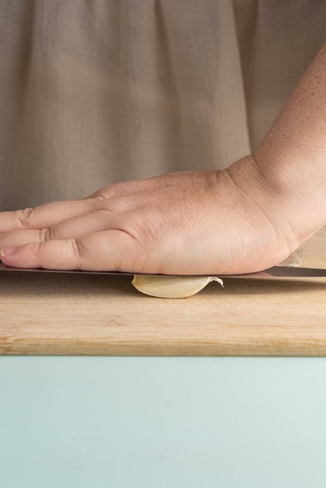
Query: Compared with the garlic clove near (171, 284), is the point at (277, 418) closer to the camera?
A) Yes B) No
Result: A) Yes
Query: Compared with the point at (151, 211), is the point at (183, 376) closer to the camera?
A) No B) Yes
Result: B) Yes
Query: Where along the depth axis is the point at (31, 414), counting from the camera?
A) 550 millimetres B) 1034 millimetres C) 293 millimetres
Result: C) 293 millimetres
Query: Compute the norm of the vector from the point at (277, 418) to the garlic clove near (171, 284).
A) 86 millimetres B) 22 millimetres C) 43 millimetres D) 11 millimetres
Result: A) 86 millimetres
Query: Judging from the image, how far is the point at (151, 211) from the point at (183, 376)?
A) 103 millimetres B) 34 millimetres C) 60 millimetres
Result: A) 103 millimetres
